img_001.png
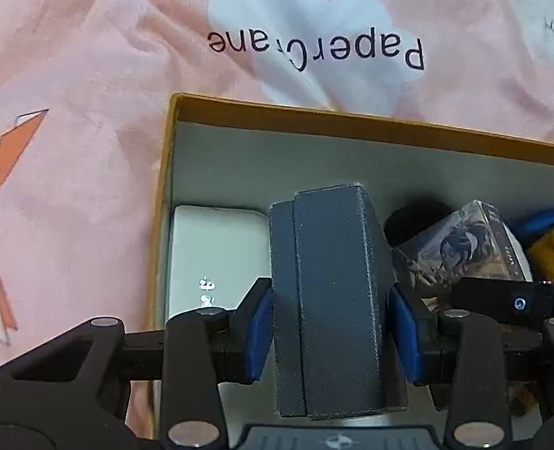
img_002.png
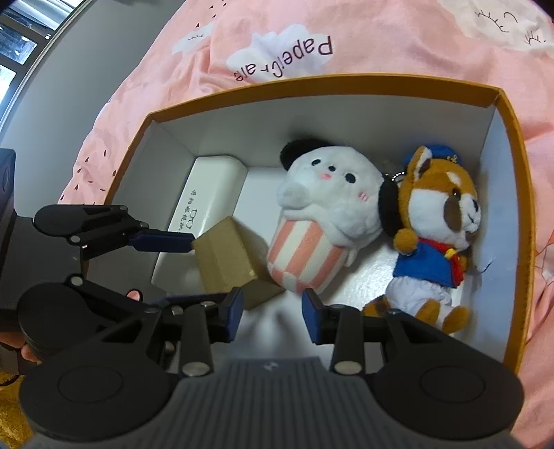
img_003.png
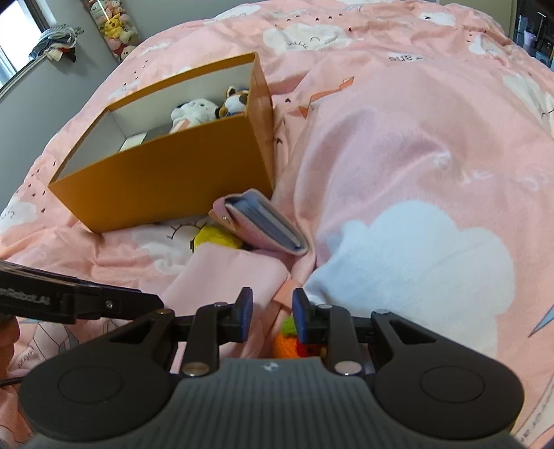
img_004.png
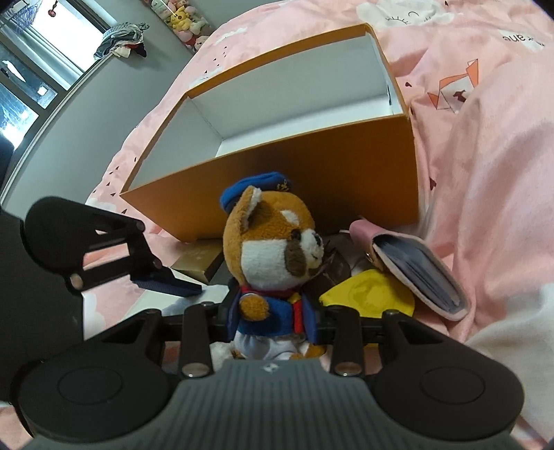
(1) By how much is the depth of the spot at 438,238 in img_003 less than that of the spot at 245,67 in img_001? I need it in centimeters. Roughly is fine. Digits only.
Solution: 22
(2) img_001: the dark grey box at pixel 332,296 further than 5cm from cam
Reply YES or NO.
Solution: YES
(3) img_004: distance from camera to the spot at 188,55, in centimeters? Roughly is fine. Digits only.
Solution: 168
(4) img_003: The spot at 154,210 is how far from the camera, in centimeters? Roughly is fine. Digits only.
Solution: 30
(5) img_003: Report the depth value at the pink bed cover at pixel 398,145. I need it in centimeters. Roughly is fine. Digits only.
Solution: 16
